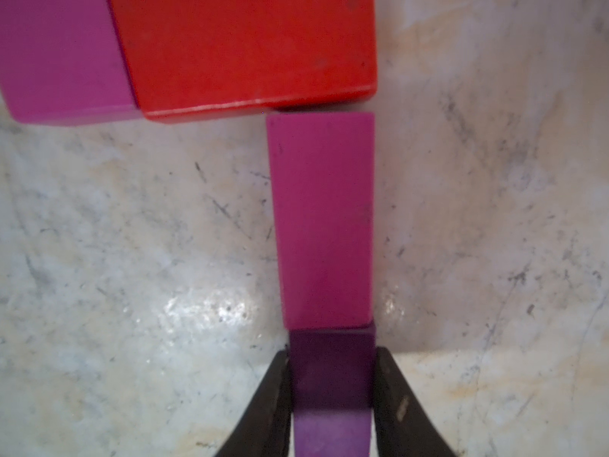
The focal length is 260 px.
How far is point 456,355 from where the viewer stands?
4.04 inches

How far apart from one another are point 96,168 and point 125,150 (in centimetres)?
1.2

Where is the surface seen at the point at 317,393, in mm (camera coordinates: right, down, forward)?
(5, 54, 90)

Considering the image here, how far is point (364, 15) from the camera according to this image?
63 mm

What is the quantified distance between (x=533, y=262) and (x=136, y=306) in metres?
0.151

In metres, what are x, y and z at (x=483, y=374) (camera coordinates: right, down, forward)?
(0.078, 0.059, 0.104)

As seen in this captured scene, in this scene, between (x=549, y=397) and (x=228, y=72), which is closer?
(x=228, y=72)

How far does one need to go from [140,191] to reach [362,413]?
0.345 feet

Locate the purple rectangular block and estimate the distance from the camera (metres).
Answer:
[331, 380], 0.088 metres

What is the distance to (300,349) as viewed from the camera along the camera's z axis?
0.283ft

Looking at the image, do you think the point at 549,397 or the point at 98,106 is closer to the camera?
the point at 98,106

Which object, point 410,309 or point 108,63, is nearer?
point 108,63

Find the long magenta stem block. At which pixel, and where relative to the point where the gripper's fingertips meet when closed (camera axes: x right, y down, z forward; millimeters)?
(322, 221), offset (-4, -52, -19)

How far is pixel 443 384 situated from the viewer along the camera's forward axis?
0.106 meters

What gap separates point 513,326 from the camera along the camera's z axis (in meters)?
0.098

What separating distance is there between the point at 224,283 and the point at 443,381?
3.92 inches

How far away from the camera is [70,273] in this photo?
99 mm

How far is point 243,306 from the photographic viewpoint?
100mm

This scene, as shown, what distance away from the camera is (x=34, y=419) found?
0.116 metres
